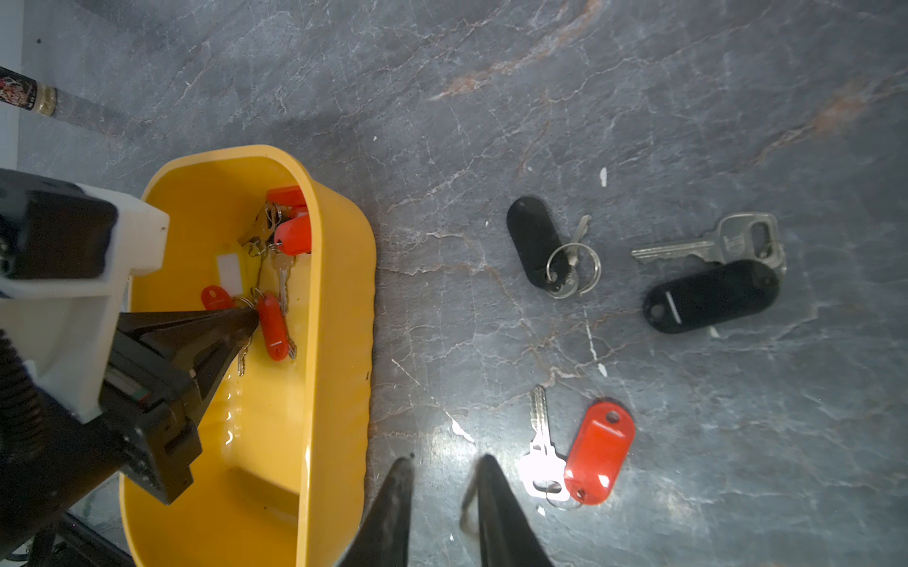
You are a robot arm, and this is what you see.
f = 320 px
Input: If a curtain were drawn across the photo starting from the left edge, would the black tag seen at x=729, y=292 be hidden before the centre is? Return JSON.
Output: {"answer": "no"}
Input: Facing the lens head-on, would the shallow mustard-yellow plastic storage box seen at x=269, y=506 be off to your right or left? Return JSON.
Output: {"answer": "right"}
